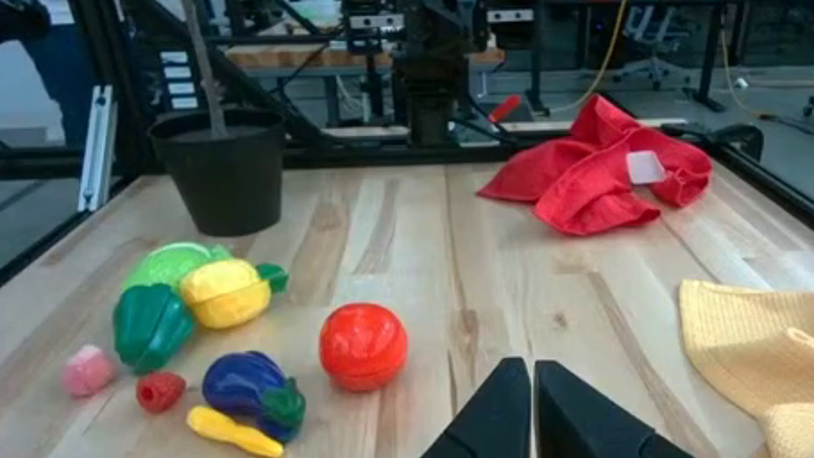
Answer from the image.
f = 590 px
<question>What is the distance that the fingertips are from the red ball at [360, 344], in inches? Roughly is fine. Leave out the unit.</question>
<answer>10</answer>
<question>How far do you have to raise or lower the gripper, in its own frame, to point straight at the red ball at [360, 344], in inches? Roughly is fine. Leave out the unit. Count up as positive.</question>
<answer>-4</answer>
